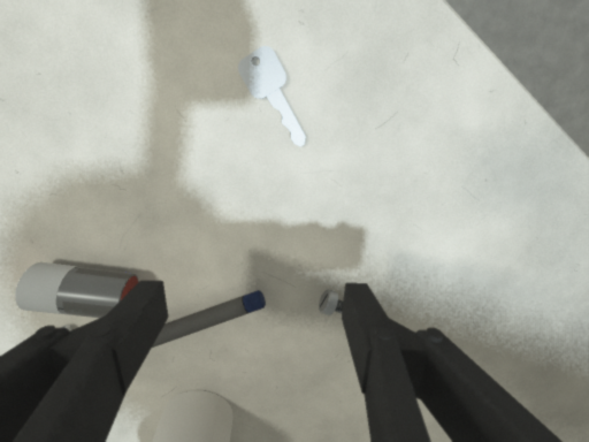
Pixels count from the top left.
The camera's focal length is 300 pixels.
Could you tell me how far apart the marker seen at <211, 317> and the battery seen at <71, 289> really are, in mm?
73 millimeters

Estimate depth: the spot at pixel <429, 91>. Measure in mm.
153 millimeters

Note to self: check how much farther the marker seen at <211, 317> is from the camera than the key seen at <269, 86>. Measure in mm.
36 millimeters

Estimate how far from the lens the bolt seen at <330, 303> is. Measure in mm.
177 millimeters

Guess how far the spot at pixel <30, 6> is from the lens. Measure in mm.
131 millimeters

Between the battery seen at <71, 289> and the spot at pixel <12, 344>, how much farther out is the latter, in mm?
37 millimeters

Between the key seen at <269, 86> and the spot at pixel <163, 260>, how far is it, in mm?
115 millimeters

In this image, which is closer: the spot at pixel <275, 428> or the spot at pixel <274, 303>?
the spot at pixel <274, 303>

